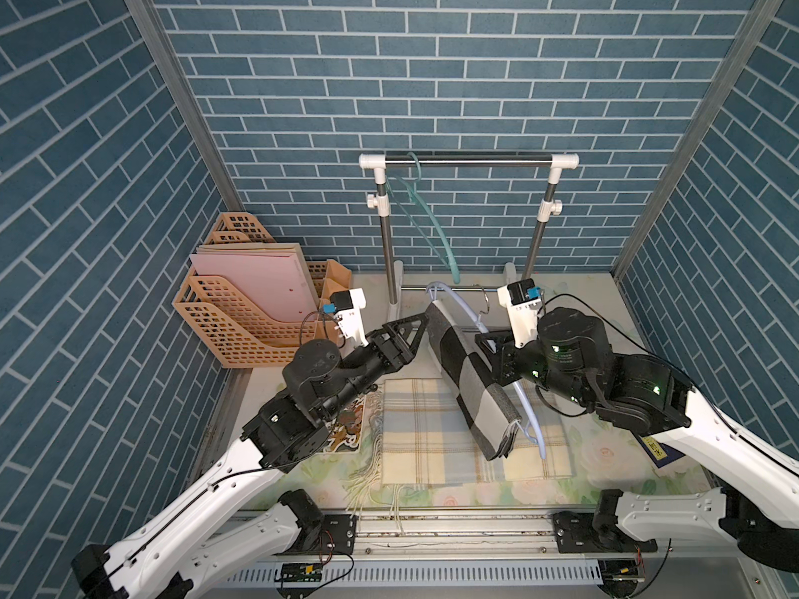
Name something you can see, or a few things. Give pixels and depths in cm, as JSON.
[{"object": "aluminium base rail", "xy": [409, 547], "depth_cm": 74.4}]
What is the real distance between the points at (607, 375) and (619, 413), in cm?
4.8
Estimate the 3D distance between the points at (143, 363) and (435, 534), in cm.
68.1
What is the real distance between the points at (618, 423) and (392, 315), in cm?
73.6
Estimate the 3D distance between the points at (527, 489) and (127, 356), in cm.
85.0
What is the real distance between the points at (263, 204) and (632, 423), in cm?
105.0
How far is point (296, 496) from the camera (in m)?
0.677
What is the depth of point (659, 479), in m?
0.834
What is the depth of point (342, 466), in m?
0.844
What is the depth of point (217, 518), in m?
0.430
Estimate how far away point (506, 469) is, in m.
0.828
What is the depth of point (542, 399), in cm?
54.0
